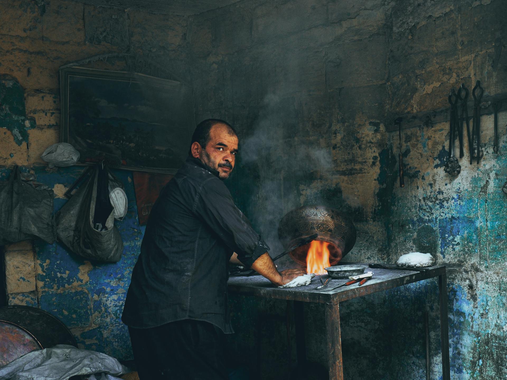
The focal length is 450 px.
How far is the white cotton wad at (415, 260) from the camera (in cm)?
322.7
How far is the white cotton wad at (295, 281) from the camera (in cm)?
278.1
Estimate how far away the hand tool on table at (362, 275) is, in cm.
282.2
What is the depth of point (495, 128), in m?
3.19
